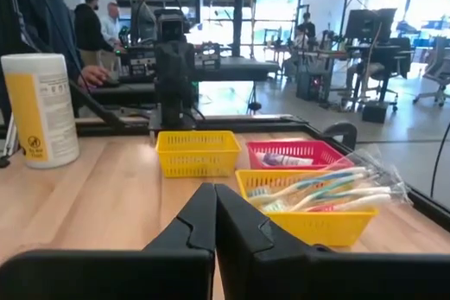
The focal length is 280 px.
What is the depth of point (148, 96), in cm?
106.0
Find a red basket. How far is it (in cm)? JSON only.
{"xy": [315, 150], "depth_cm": 53.9}
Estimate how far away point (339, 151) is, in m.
0.62
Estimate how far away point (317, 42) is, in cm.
440.3
